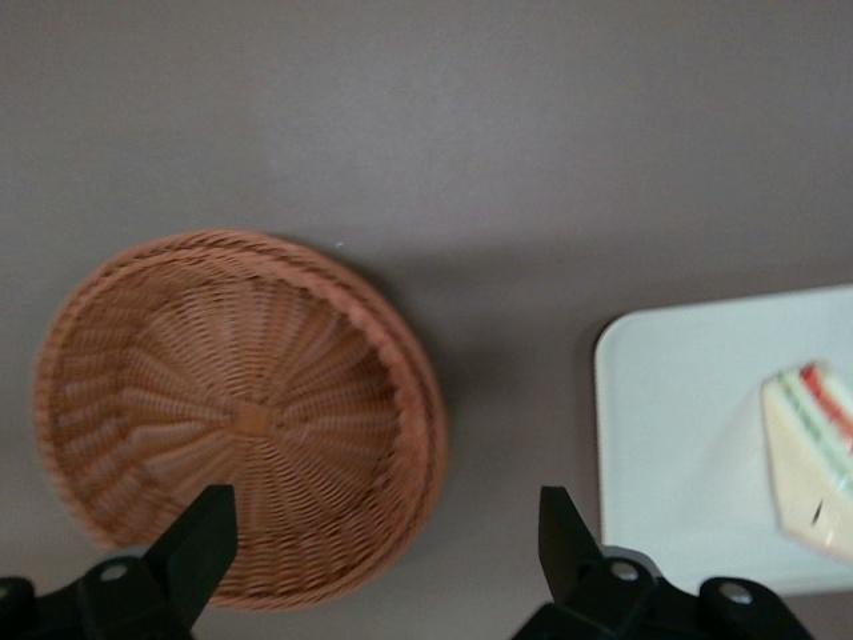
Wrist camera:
Prompt: Which way to the sandwich at pixel (813, 455) from the tool tip, left or right?
Response: Pretty sure it's right.

Prompt: Is the tray at pixel (667, 442) less than 200 mm from the gripper's fingertips? Yes or no?
Response: no

Prompt: I'd like the distance from the camera to the sandwich at pixel (813, 455). Measure in millimetres.
Response: It's roughly 419 mm from the lens.

